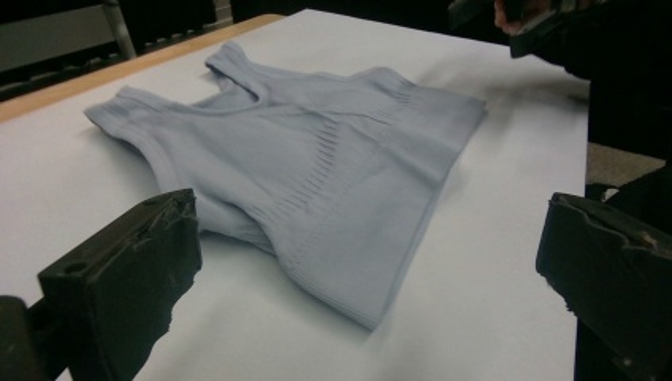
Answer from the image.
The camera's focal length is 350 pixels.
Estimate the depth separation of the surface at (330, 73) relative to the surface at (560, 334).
Approx. 26.3 centimeters
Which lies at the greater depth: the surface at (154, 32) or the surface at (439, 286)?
The surface at (154, 32)
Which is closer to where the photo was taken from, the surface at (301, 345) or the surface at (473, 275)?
The surface at (301, 345)
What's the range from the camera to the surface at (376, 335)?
Approx. 18.5 centimeters
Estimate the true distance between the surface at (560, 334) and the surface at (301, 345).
Approx. 14.1 centimeters
